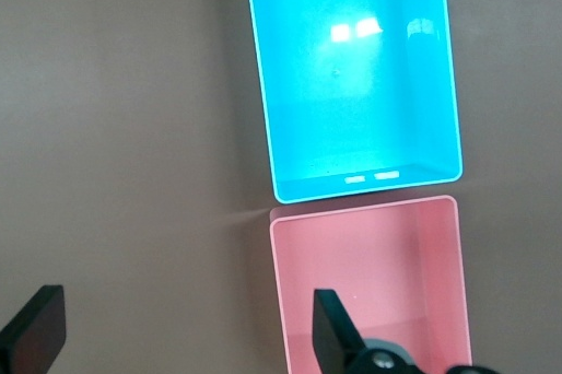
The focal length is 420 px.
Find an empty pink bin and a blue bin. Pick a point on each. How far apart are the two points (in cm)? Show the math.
Empty pink bin: pixel (371, 301), depth ≈ 64.2 cm
Blue bin: pixel (354, 44), depth ≈ 62.5 cm
Offset across the image ≈ 38.9 cm
Depth offset = 64.2 - 62.5 = 1.7 cm
Total distance = √(offset across the image² + depth offset²) = √(38.9² + 1.7²) = 38.9 cm
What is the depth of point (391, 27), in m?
0.62
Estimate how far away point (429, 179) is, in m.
0.55
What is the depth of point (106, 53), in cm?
62.8
